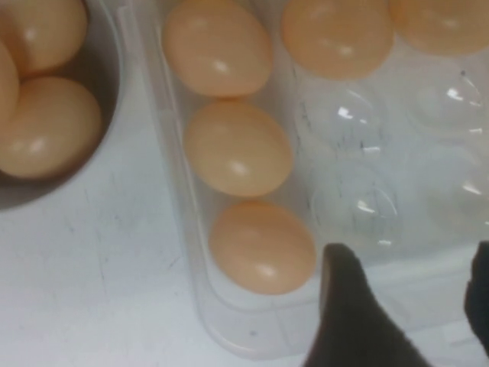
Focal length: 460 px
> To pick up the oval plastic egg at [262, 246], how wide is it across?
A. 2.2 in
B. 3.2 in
A. 2.2 in
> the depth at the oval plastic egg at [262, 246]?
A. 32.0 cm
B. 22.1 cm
B. 22.1 cm
